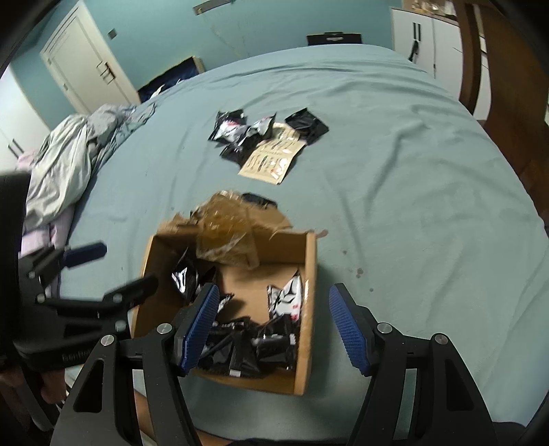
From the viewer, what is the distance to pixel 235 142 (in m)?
0.335

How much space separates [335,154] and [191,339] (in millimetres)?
301

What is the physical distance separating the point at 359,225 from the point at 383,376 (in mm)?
204

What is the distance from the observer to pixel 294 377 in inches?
6.28

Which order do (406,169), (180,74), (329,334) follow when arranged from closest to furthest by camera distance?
(329,334)
(406,169)
(180,74)

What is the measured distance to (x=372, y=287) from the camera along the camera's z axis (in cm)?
20.2

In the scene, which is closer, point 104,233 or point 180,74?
point 104,233

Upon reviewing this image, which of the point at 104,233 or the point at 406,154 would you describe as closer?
the point at 406,154

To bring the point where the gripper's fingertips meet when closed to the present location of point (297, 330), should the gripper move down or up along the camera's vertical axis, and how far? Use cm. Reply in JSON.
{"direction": "down", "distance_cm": 5.1}

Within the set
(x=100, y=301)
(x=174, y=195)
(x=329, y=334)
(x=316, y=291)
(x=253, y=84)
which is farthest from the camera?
(x=253, y=84)

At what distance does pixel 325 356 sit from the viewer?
7.22 inches

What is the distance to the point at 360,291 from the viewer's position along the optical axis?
8.03 inches

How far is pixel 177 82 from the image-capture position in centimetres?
125.8

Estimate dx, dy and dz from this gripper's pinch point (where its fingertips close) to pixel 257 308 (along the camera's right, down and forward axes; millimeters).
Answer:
(-19, 48, 97)

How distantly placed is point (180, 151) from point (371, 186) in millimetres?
385

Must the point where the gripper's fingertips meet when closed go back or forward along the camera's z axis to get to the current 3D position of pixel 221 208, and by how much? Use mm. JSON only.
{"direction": "forward", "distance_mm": 52}

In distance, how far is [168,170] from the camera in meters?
0.383

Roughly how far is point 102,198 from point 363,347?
0.642m

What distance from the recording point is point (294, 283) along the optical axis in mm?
197

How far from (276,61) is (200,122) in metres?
0.411

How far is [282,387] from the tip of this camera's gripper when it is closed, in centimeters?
8.3

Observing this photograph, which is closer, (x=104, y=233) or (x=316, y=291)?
(x=316, y=291)

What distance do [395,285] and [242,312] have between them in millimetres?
172

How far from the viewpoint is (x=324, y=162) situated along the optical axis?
29.3cm

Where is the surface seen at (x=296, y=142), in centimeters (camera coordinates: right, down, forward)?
(3.6, -14.6, 32.1)

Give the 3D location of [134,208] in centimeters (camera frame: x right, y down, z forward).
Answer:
(-28.3, -5.0, 36.1)

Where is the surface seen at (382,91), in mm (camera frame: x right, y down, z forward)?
(245, -320, 355)
